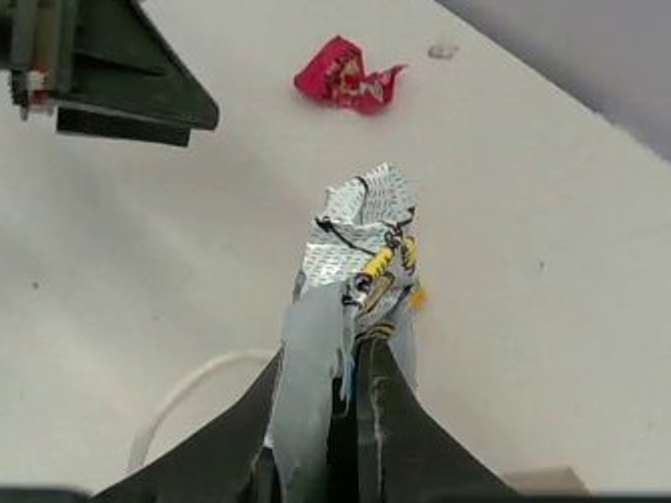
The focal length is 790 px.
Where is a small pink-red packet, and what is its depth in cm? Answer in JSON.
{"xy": [345, 79], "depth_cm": 74.4}
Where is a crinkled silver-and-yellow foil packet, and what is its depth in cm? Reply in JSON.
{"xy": [369, 229], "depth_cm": 14.0}
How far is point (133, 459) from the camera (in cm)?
54.9
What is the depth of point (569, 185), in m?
0.69
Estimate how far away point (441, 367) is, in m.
0.59
